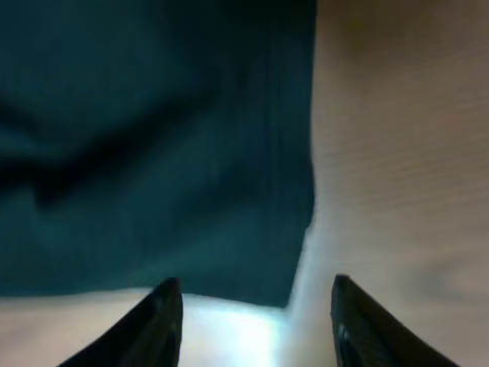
gripper axis vs the black hem at (237, 265): inside 2 centimetres? Nope
